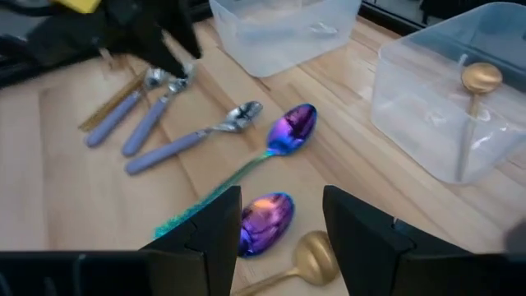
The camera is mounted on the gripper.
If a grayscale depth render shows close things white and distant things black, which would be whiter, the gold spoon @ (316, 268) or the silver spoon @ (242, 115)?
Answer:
The gold spoon.
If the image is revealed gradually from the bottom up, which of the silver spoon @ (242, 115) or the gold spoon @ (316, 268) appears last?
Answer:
The silver spoon.
